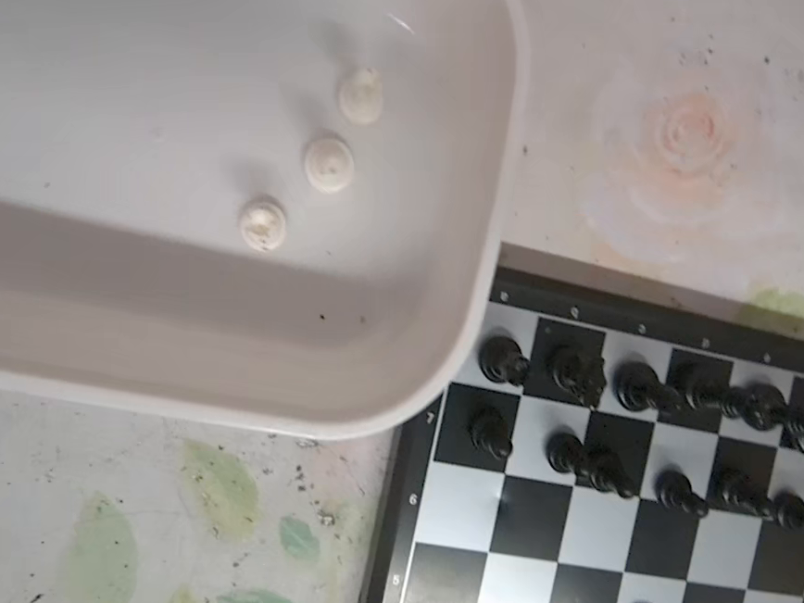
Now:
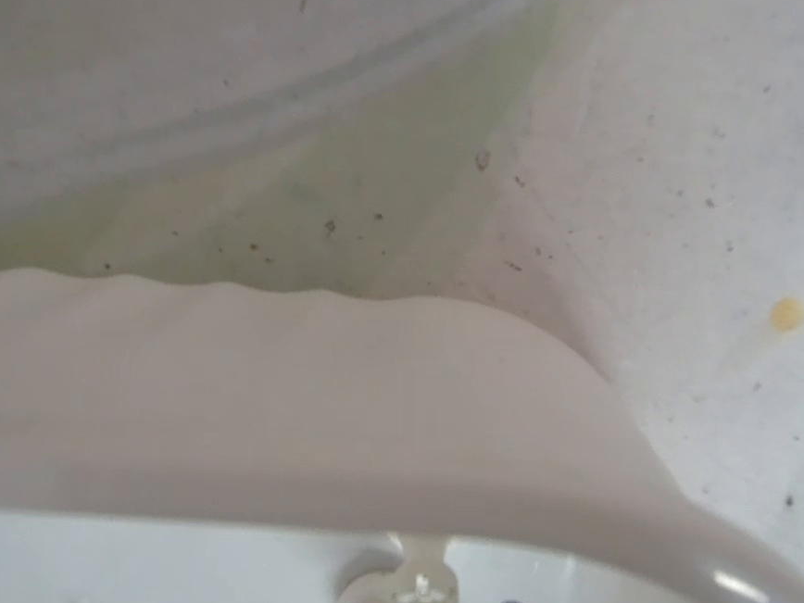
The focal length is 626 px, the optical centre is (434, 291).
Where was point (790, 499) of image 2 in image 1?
[525, 149]
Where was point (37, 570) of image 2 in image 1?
[140, 109]
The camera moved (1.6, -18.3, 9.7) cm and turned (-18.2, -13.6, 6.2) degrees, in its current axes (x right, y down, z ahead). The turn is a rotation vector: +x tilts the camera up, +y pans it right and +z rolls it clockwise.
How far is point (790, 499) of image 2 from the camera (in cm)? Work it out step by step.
Same point in image 1: (525, 149)
Lens distortion: small, but non-square pixels can throw off triangulation
Depth by eye ≈ 12.5 cm
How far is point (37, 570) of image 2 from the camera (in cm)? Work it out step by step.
Same point in image 1: (140, 109)
Lens distortion: small, but non-square pixels can throw off triangulation
Depth by eye ≈ 12.9 cm
